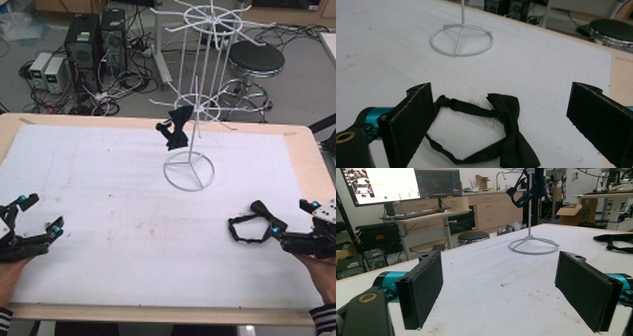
Query: I'd like the distance from the camera to the point at (474,19). Use inches.
Result: 16.9 inches.
Query: I'd like the distance from the camera to the point at (575,76). Use inches.
Result: 10.8 inches.
Query: I'd like the distance from the camera to the point at (529,85). Use inches.
Result: 9.9 inches.
Query: I'd like the distance from the camera to the point at (422,43). Use inches.
Result: 12.9 inches.
